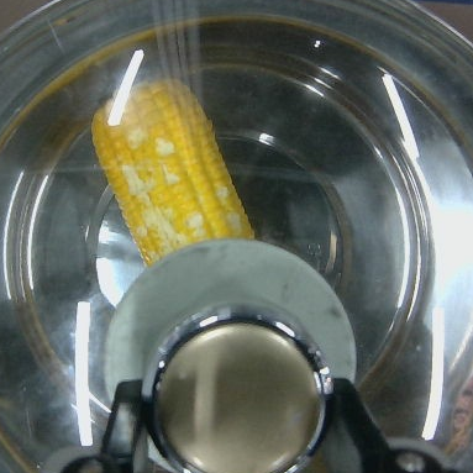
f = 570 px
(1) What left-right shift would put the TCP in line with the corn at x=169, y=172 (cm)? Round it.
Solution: Left 2 centimeters.
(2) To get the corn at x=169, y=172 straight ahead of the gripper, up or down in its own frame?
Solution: Up.
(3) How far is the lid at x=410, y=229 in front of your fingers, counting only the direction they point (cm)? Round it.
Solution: 10 centimeters.
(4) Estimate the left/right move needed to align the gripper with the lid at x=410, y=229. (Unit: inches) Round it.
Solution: Right 3 inches.
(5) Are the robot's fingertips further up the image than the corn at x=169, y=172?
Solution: No.
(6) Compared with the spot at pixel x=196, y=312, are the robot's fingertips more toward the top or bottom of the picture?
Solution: Bottom.
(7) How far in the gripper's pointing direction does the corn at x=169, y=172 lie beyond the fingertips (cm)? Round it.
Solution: 7 centimeters.
